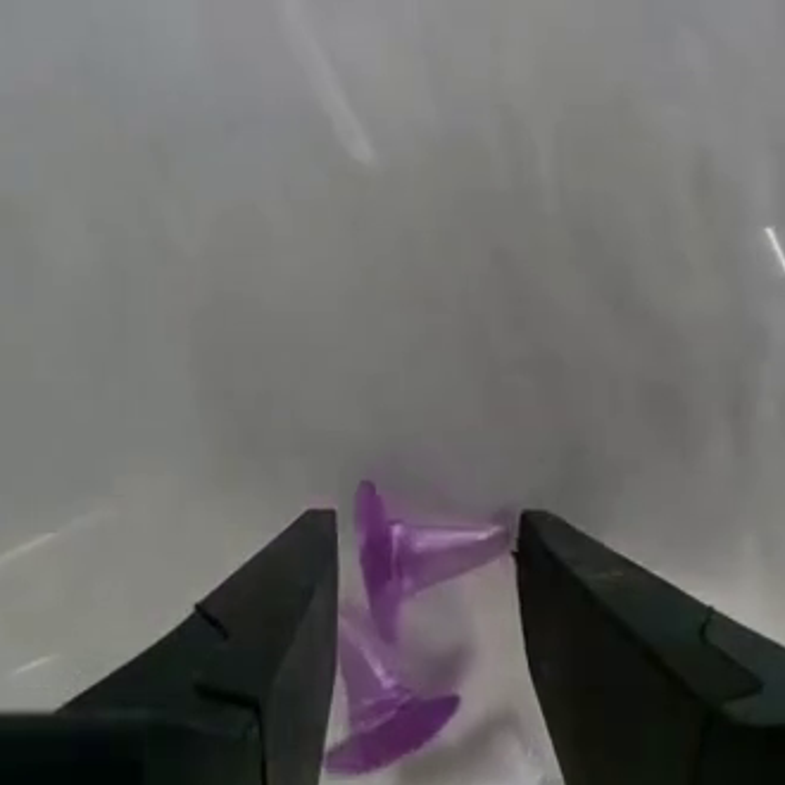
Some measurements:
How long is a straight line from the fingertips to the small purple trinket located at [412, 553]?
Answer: about 0.6 centimeters
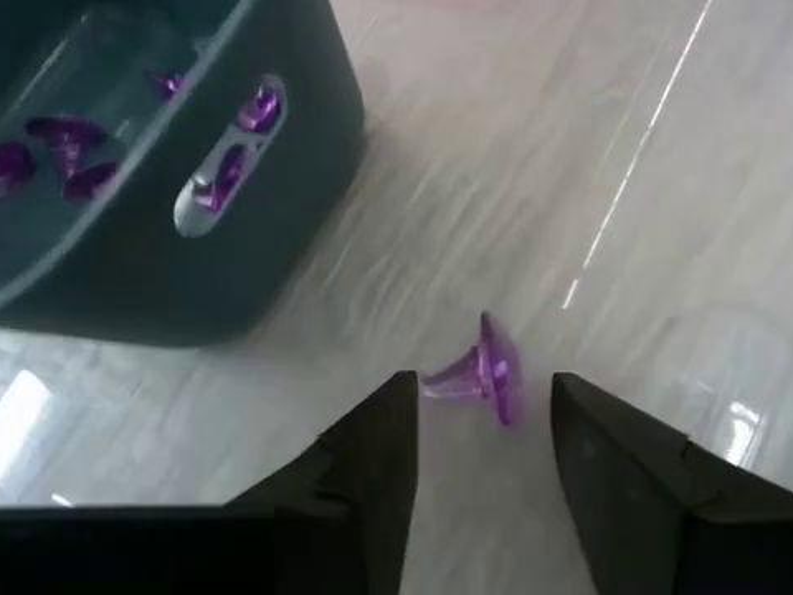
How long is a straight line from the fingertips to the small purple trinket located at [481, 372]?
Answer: about 0.8 centimeters
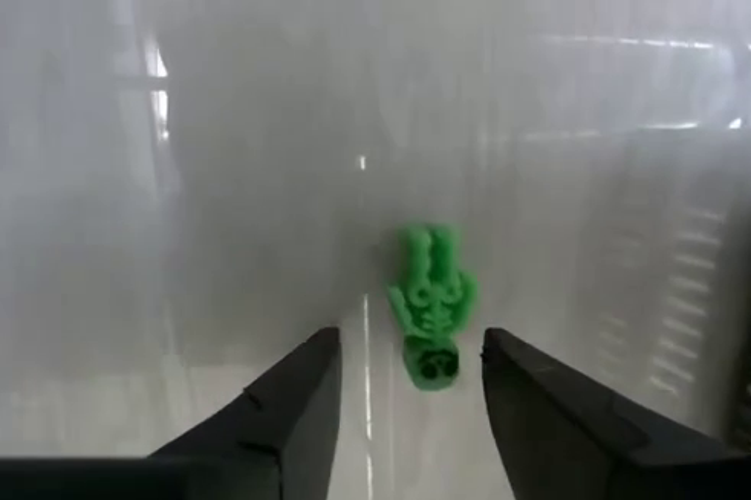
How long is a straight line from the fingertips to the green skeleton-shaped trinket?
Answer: about 1.3 centimeters
